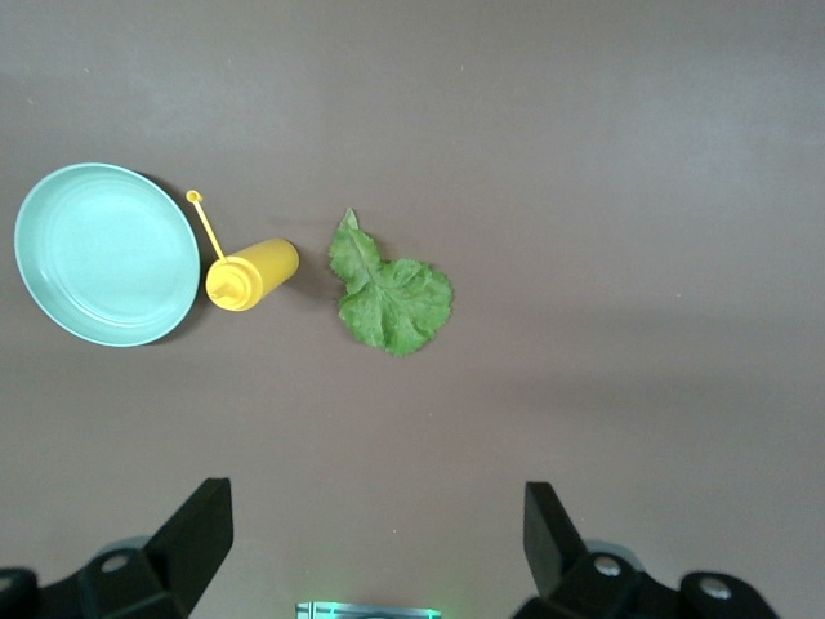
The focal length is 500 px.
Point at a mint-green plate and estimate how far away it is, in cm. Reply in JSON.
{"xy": [105, 244], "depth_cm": 54.9}
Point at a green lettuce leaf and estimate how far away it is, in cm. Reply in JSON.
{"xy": [396, 302], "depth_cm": 55.3}
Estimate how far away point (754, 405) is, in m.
0.584
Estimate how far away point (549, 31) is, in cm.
49.1
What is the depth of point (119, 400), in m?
0.600
